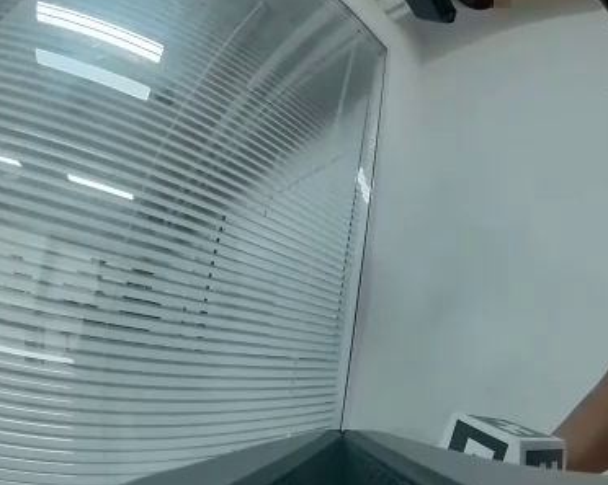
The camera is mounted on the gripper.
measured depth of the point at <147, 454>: 308 millimetres
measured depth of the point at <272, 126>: 609 millimetres
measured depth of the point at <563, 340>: 338 millimetres
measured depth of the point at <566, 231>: 416 millimetres
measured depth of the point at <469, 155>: 651 millimetres
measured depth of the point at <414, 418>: 475 millimetres
